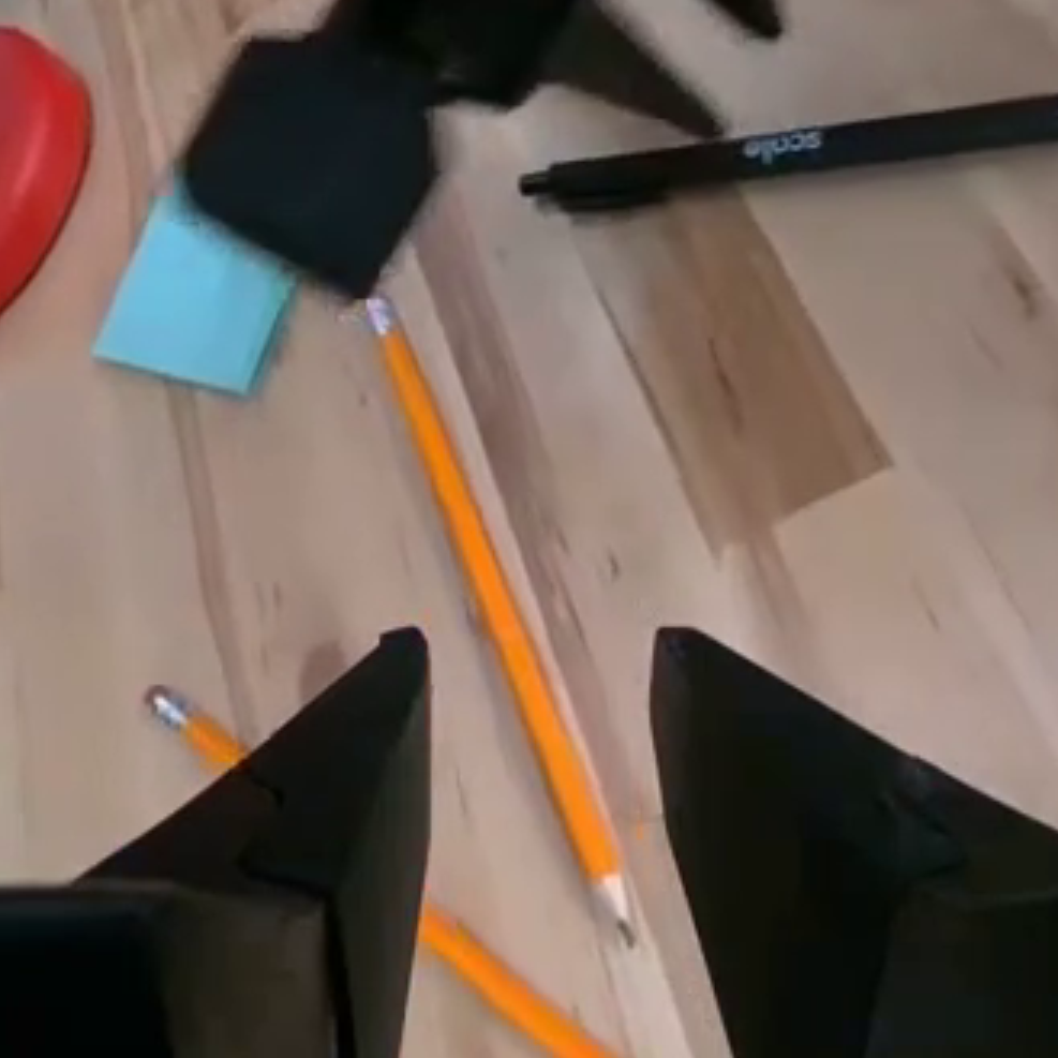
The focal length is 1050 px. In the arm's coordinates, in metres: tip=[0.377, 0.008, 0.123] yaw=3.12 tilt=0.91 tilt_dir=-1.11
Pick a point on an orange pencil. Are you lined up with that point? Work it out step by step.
Orange pencil: at (535, 1017)
Spot straight below the gripper: (827, 808)
Offset right in the image ≈ -0.065 m
Offset up in the image ≈ -0.039 m
Image right, in the arm's axes = (cos(yaw), sin(yaw)) = (cos(3.12), sin(3.12)) = (-1.000, 0.022)
Image up, in the arm's axes = (-sin(yaw), cos(yaw)) = (-0.022, -1.000)
Move = offset right × image right + offset up × image up = -0.065 × (-1.000, 0.022) + (-0.039) × (-0.022, -1.000) = (0.066, 0.038) m
New position = tip + move = (0.377, 0.008) + (0.066, 0.038) = (0.443, 0.046) m
Length of the move = √(0.066² + 0.038²) = 0.076 m
Lined up (within 0.02 m)? 0.076 ≥ 0.02, so no
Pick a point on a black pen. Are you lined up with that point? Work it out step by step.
Black pen: at (628, 181)
Spot straight below the gripper: (827, 808)
Offset right in the image ≈ -0.026 m
Offset up in the image ≈ 0.160 m
Image right, in the arm's axes = (cos(yaw), sin(yaw)) = (cos(3.12), sin(3.12)) = (-1.000, 0.022)
Image up, in the arm's axes = (-sin(yaw), cos(yaw)) = (-0.022, -1.000)
Move = offset right × image right + offset up × image up = -0.026 × (-1.000, 0.022) + 0.160 × (-0.022, -1.000) = (0.022, -0.161) m
New position = tip + move = (0.377, 0.008) + (0.022, -0.161) = (0.399, -0.153) m
Length of the move = √(0.022² + (-0.161)²) = 0.162 m
Lined up (within 0.02 m)? 0.162 ≥ 0.02, so no
